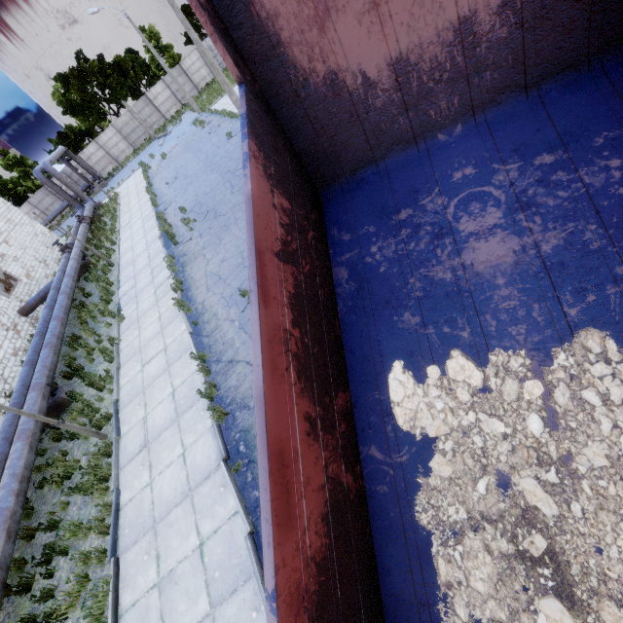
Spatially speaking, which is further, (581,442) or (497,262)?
(497,262)

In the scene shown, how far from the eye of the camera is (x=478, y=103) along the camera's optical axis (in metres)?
2.92

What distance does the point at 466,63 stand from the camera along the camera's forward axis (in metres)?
2.71

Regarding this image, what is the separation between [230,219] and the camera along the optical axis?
13219 mm

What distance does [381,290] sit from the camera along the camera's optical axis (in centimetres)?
310

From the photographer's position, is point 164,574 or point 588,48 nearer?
point 588,48

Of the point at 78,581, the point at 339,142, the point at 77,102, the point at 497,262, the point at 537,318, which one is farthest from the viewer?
the point at 77,102

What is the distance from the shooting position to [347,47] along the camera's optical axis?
2.71 m

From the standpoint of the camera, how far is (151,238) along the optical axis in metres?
17.3

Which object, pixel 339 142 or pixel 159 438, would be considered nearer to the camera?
pixel 339 142

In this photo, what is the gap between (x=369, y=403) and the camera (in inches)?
114

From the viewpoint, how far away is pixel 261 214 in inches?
93.1

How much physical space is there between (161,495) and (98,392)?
18.7ft

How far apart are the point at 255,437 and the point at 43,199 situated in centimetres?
5081

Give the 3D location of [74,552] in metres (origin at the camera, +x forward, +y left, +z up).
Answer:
(7.11, 5.41, -5.50)

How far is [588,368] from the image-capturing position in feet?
7.13

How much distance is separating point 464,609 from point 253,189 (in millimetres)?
3383

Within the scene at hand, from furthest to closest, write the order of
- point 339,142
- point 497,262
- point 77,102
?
point 77,102
point 339,142
point 497,262

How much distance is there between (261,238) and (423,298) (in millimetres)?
1581

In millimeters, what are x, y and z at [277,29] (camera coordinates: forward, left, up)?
(2662, 287, 2408)

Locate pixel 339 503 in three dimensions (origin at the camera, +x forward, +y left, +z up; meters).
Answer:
(2.27, -0.20, -1.40)

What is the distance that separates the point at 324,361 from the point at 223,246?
10468 millimetres

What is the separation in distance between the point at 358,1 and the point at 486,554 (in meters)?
4.29
